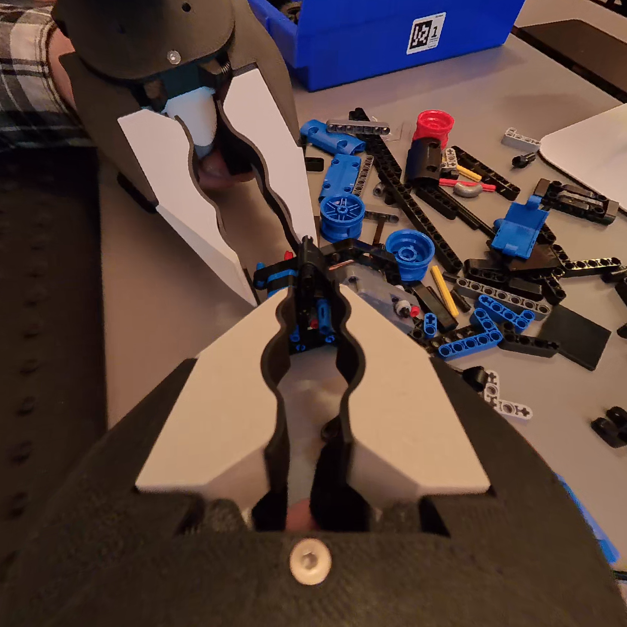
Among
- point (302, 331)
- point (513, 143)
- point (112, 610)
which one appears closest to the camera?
point (112, 610)

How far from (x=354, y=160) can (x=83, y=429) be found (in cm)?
26.1

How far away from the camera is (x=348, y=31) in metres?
0.33

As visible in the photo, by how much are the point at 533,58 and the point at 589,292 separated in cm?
34.6

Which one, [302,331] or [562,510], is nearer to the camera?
[562,510]

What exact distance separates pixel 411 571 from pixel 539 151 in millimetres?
363

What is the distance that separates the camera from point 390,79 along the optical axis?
381 mm

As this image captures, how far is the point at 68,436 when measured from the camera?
15.7cm

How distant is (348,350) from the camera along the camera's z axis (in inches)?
4.05

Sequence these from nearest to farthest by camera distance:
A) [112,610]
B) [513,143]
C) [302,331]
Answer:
[112,610]
[302,331]
[513,143]

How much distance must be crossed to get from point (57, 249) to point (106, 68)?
0.381ft

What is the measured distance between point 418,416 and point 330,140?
28.0 centimetres

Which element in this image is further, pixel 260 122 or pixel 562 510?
pixel 260 122

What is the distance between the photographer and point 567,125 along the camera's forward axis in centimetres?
33.0

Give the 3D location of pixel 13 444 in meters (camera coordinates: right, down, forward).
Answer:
(-0.132, 0.058, 0.151)

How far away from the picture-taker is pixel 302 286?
0.482ft

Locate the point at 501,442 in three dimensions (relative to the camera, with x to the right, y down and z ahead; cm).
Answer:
(3.9, 2.7, 7.1)

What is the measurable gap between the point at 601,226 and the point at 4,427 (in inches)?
15.07

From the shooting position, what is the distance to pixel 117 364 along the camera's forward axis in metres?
0.19

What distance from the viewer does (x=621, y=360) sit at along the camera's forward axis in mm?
195

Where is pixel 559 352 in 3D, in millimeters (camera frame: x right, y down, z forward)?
(141, 23, 197)

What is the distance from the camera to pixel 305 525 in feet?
0.49
